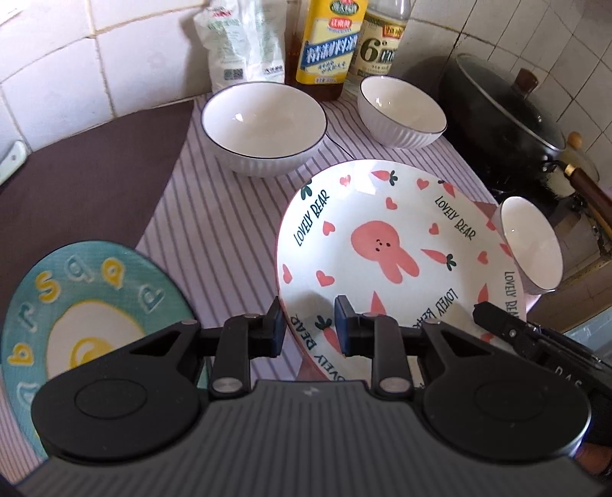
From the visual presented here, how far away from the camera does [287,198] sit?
28.2 cm

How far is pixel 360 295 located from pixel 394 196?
0.09 meters

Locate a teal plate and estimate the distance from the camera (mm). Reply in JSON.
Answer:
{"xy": [88, 306], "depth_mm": 171}

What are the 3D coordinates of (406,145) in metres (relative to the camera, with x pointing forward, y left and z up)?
(0.317, -0.117, 0.110)

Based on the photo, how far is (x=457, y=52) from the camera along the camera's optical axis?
0.45 meters

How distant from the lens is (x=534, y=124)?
0.991 feet

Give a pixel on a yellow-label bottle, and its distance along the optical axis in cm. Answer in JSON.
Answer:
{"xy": [329, 46], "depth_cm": 29.4}

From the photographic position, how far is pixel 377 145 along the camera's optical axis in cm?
35.0

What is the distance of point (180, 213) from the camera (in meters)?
0.25

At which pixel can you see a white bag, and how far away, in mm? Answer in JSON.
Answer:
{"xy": [245, 42], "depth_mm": 276}

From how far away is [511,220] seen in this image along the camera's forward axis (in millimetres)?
278

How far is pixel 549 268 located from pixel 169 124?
498 millimetres

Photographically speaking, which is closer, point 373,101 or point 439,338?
point 439,338

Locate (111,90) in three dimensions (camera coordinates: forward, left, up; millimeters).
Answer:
(270, 257, 191)

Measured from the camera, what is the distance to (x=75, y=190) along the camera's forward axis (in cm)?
23.9

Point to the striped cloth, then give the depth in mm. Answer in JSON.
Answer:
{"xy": [222, 222], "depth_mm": 256}

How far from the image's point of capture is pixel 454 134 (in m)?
0.40

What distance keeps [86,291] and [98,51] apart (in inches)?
10.89

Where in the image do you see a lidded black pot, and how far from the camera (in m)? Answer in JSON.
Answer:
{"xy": [505, 111], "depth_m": 0.302}

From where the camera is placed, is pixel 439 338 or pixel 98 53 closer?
pixel 439 338

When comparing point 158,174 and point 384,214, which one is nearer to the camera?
point 384,214

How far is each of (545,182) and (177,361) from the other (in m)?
0.70

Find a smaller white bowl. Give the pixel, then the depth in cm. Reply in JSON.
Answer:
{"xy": [402, 111], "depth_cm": 35.4}
